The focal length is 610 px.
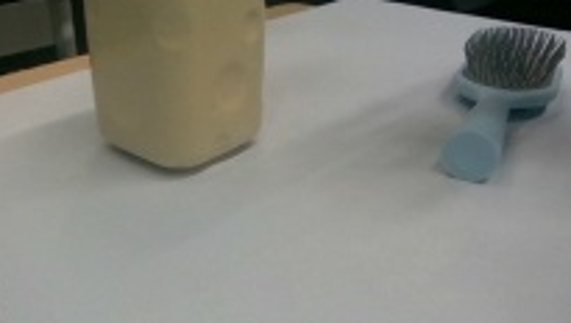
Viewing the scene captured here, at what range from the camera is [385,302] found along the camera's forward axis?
10.03 inches

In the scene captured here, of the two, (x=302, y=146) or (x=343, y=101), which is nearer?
(x=302, y=146)

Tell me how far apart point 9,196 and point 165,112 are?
0.318ft

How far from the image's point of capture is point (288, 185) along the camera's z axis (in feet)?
1.117

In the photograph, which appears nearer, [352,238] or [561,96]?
[352,238]

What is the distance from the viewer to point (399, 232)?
0.303m

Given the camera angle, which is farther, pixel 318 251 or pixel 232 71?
pixel 232 71

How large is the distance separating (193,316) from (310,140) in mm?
180

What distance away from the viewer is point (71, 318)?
0.234 m

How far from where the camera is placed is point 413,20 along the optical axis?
0.681 meters

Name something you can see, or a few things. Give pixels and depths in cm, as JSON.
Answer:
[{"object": "blue hairbrush", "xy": [494, 93], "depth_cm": 42.4}]

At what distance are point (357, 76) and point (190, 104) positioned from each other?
0.718 ft

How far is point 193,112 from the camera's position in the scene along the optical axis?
0.327m

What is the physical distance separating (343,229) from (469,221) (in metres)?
0.065

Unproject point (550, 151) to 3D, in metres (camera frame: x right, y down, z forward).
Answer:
(0.163, -0.006, 0.393)

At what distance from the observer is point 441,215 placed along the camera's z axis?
12.49 inches

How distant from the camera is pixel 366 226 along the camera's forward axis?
0.305 meters

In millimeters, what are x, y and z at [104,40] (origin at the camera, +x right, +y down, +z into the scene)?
(-101, -67, 327)
